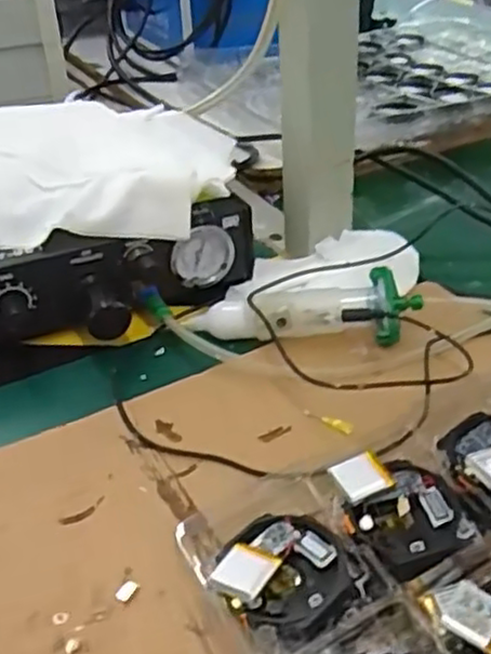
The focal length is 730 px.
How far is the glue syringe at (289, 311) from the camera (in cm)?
46.2
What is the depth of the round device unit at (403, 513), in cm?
31.9
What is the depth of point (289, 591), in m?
0.280
